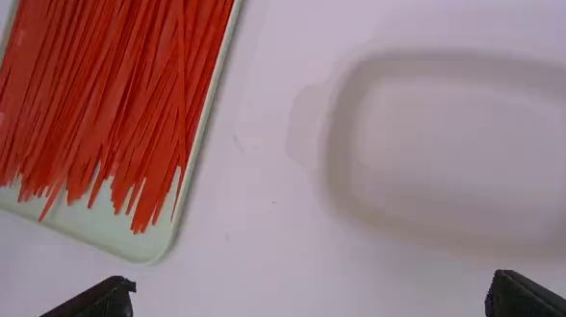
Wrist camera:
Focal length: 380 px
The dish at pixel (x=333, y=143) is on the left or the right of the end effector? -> right
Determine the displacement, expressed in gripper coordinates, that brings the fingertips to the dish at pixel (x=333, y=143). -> 0.017 m right, then 0.041 m down, then 0.189 m forward
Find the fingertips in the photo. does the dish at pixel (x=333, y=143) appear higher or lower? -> higher
